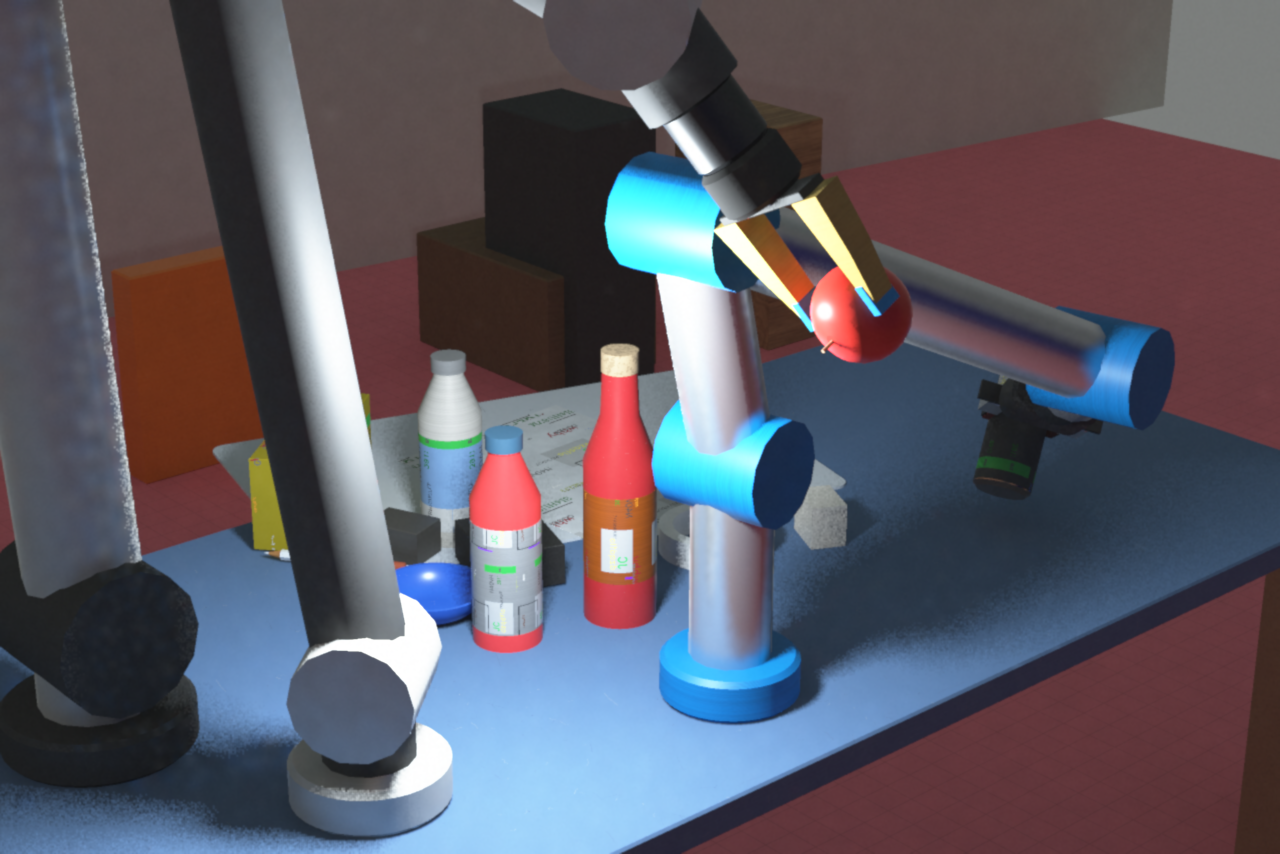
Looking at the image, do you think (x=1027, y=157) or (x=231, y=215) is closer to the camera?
(x=231, y=215)

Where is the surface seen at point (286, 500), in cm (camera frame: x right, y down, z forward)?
(-23.4, 4.9, 152.5)

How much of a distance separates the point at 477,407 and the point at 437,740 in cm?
43.1

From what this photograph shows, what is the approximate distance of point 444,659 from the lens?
1829mm

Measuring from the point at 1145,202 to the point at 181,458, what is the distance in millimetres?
2982

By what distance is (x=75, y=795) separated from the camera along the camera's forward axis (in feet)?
5.36

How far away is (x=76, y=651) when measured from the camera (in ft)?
5.24

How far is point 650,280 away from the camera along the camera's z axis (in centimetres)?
492.2

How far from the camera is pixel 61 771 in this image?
5.361 ft

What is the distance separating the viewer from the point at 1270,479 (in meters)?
2.18

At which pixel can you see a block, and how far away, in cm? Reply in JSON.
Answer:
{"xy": [412, 535], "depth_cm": 197.2}

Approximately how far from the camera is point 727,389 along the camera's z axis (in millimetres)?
1637

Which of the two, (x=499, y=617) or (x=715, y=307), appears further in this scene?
(x=499, y=617)

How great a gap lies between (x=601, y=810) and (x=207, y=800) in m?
0.28

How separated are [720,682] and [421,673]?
0.837 feet

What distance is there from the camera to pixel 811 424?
2305 millimetres

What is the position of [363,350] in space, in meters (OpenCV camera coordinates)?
(-0.618, -0.171, 5.149)

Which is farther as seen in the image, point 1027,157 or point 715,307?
point 1027,157
